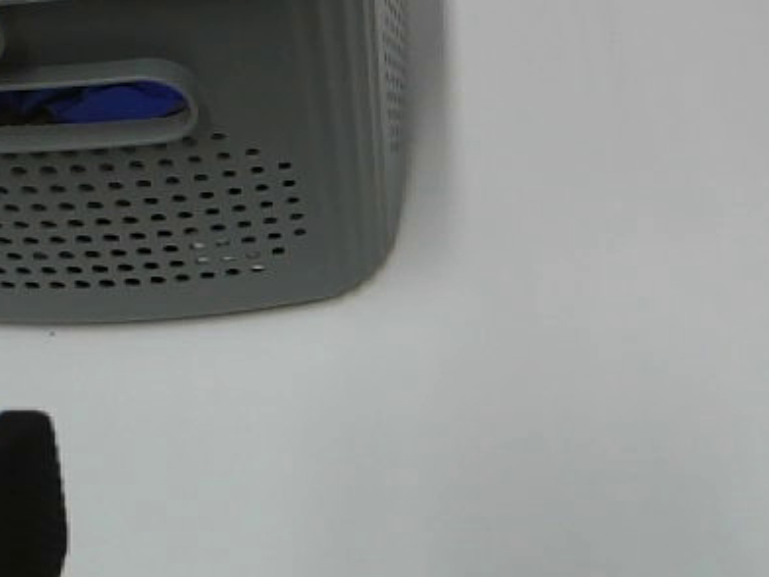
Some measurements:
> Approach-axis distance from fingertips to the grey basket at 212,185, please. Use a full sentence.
The along-axis distance from the fingertips to the grey basket at 212,185 works out to 243 millimetres.
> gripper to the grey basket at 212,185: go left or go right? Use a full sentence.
To center on the grey basket at 212,185, the arm must translate left.
